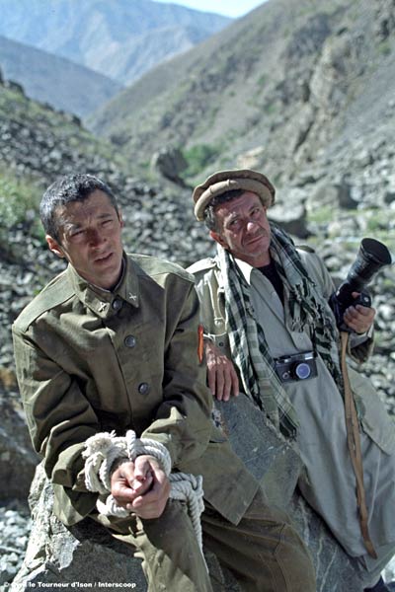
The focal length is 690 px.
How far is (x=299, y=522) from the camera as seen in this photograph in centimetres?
325

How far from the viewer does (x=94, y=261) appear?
93.4 inches

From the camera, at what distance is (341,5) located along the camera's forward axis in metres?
48.3

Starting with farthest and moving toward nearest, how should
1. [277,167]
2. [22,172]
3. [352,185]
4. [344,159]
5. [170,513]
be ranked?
[277,167] > [344,159] > [352,185] > [22,172] > [170,513]

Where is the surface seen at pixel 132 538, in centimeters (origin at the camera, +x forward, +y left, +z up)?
(225, 21, -80)

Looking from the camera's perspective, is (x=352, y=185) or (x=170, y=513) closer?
(x=170, y=513)

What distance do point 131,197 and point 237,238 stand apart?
8.97m

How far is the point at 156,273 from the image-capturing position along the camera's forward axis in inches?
99.8

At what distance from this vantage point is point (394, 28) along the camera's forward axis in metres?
29.3

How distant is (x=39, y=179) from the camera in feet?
36.0

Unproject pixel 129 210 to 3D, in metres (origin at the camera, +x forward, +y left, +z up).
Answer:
(11.05, 1.09, 1.38)

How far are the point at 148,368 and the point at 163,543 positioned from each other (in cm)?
59

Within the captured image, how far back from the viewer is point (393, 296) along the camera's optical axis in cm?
831

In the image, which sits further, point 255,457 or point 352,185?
point 352,185

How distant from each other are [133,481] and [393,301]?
6.51 m

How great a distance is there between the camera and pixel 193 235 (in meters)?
10.4

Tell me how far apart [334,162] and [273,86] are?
103 ft

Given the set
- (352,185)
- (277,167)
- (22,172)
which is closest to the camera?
(22,172)

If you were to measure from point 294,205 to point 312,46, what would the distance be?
37.6 meters

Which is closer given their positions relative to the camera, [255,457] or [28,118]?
[255,457]

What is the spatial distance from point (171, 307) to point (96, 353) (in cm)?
33

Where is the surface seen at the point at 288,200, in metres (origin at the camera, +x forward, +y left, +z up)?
(15.69, -2.09, 2.18)

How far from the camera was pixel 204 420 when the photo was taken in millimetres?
2428
